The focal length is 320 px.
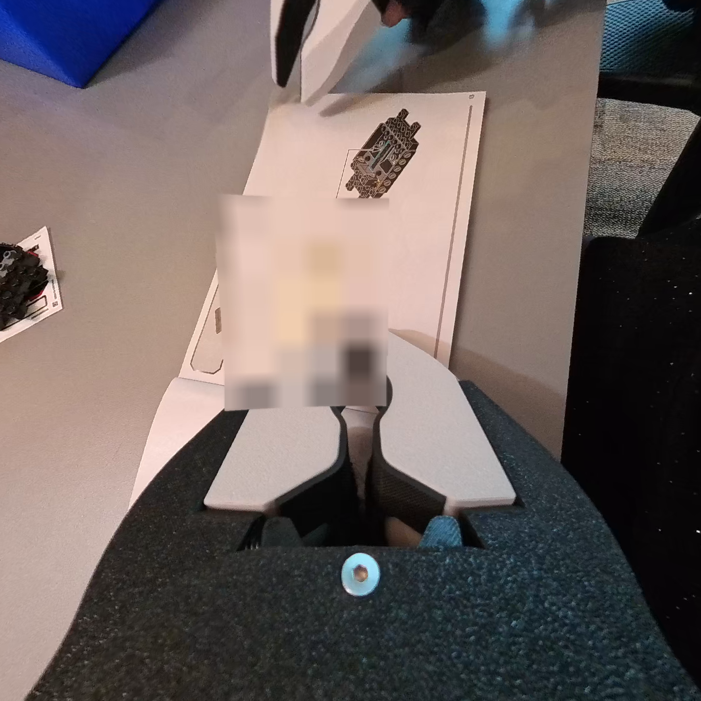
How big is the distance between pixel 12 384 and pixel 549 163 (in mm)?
308

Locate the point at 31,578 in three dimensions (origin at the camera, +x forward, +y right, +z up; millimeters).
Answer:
(146, -141, -101)

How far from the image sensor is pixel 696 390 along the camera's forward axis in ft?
0.40

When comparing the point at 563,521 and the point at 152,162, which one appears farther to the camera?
the point at 152,162

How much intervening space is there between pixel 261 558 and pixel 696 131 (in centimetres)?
43.0

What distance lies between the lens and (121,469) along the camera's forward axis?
0.506 ft

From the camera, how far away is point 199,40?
0.24m

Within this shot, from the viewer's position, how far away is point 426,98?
0.617 ft

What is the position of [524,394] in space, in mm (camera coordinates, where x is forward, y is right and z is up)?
(132, 73, -19)

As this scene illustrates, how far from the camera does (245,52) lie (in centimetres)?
23.1

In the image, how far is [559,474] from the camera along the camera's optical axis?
6.7 cm

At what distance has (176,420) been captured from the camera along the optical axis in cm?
15.4

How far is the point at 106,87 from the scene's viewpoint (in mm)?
247

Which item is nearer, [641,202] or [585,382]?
[585,382]

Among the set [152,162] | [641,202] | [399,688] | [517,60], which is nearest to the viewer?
[399,688]

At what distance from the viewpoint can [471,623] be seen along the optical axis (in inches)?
1.72

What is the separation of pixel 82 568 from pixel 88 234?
7.21 inches

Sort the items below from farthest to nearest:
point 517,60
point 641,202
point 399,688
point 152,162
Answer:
point 641,202
point 152,162
point 517,60
point 399,688

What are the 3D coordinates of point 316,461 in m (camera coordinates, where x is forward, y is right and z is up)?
(0.072, -0.007, -0.025)

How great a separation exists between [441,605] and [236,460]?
0.163ft

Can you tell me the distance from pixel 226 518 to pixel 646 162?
1.35 meters

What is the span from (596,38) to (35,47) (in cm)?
35.7

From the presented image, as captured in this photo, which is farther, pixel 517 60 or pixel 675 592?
pixel 517 60
